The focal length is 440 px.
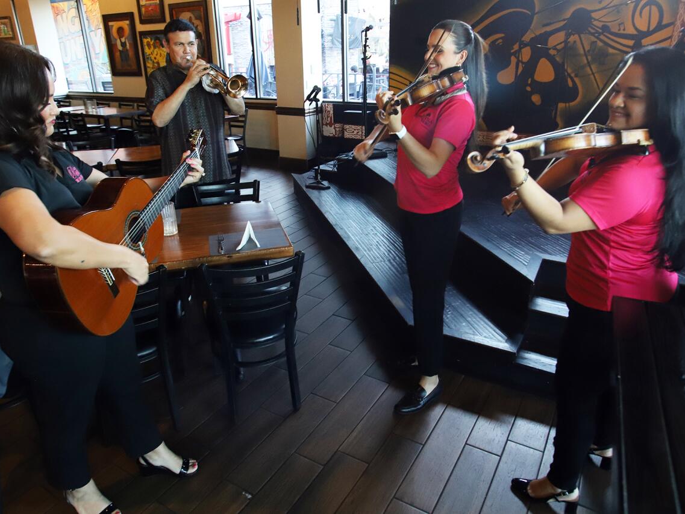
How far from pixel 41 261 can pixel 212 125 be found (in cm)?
172

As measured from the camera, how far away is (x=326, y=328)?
279cm

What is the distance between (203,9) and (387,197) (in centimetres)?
517

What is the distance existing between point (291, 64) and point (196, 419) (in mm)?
5397

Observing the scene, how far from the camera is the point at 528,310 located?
2366mm

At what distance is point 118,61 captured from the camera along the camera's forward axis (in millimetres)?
8466

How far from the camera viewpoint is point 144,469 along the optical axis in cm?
173

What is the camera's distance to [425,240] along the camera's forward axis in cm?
180

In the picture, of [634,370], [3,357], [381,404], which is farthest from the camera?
[381,404]

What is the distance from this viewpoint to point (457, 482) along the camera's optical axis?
1724 millimetres

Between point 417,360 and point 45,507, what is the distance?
1.63m

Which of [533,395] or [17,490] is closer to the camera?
[17,490]

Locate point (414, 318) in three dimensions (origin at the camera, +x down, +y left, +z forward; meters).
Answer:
(0.28, -0.32, 1.97)

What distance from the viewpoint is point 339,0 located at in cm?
603

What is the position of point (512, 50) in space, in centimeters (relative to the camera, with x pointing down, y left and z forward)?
(-188, -155, 400)

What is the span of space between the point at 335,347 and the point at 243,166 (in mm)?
5207

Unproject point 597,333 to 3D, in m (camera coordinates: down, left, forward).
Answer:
(0.23, -0.77, 1.32)

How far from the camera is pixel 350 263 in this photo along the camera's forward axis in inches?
141

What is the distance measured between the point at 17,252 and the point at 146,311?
0.63 m

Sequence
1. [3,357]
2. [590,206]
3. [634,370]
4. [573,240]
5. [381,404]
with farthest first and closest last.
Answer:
[381,404], [3,357], [573,240], [590,206], [634,370]

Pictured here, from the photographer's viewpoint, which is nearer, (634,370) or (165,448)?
(634,370)

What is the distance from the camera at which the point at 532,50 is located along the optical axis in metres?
3.89
